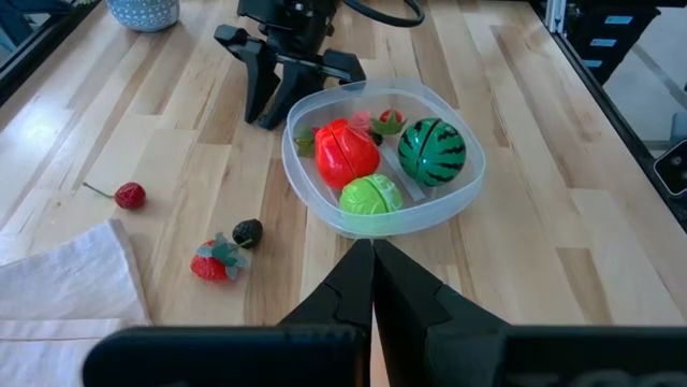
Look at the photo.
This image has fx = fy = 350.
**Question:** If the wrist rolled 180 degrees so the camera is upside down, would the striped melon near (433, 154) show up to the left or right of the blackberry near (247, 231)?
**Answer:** left

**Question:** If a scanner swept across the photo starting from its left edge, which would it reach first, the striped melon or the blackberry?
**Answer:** the blackberry

